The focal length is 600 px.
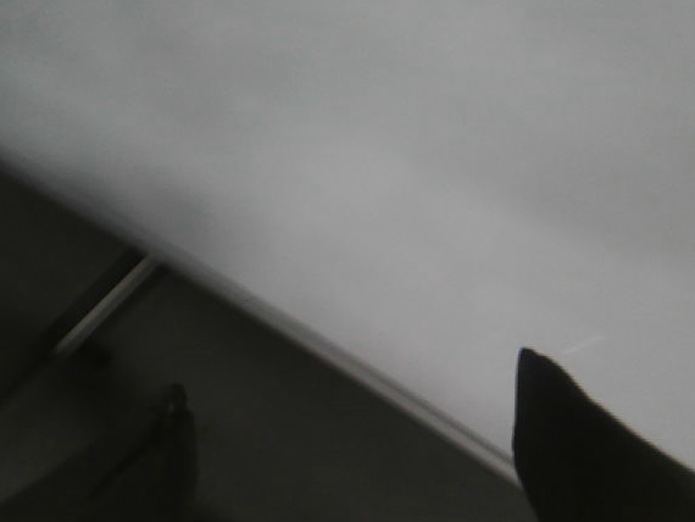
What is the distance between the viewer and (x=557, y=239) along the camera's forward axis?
35.4 cm

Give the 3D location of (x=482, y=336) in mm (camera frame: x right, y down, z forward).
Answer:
(92, 51, 410)

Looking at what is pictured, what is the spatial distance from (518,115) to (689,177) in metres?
0.093

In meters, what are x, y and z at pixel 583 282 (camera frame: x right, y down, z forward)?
(0.139, 0.013, 0.355)

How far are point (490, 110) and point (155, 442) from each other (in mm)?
302

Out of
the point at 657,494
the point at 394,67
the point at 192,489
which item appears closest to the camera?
the point at 657,494

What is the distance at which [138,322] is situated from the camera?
1377mm

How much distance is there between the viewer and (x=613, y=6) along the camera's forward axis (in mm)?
297

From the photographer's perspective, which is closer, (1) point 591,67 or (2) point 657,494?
(2) point 657,494

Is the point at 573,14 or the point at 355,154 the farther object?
the point at 355,154

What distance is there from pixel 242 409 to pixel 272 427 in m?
0.078

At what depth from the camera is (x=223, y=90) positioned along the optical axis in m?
0.461

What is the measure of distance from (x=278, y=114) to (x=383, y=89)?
92 millimetres

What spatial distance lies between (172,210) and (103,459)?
49.0cm

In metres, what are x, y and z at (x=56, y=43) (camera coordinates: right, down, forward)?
(-0.265, -0.199, 0.551)

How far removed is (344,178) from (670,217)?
207mm

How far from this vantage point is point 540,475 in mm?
104

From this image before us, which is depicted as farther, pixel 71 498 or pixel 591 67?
pixel 591 67

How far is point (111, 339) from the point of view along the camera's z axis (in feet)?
4.470

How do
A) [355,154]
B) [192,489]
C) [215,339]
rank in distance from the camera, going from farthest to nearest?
[215,339] > [355,154] > [192,489]

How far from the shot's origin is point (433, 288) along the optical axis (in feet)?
1.370

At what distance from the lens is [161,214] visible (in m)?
0.564

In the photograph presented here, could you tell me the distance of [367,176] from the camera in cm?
41.5
